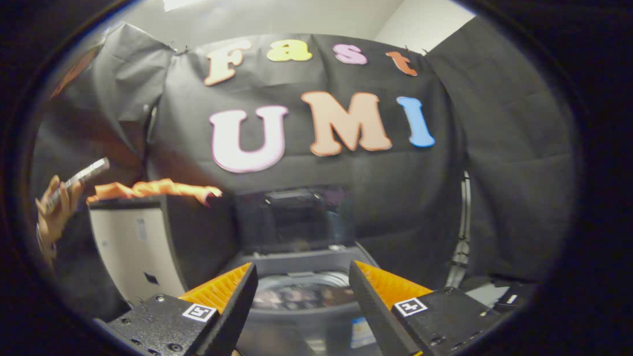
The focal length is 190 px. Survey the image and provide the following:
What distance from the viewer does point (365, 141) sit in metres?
0.703

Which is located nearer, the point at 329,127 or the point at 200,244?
the point at 200,244

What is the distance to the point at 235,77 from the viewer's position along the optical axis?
67.0 cm

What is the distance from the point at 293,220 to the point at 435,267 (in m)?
0.773

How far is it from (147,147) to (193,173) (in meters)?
0.309

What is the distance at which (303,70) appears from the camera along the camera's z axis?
2.357 ft

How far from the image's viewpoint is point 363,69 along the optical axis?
778 mm

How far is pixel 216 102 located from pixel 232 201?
0.477 meters

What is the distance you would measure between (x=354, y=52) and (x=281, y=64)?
42.2cm

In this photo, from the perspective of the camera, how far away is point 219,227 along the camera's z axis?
0.416 meters

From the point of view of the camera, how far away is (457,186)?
0.766 metres

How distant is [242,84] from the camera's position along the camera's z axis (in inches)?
26.31

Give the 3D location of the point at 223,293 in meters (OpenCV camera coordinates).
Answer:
(-0.055, 0.080, 0.082)

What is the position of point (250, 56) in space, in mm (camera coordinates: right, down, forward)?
(-310, -696, 698)

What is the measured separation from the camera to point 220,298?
76 millimetres

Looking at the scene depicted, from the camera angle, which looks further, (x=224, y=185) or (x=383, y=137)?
(x=383, y=137)

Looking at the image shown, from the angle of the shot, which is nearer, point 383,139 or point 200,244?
point 200,244

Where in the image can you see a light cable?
(461, 255)
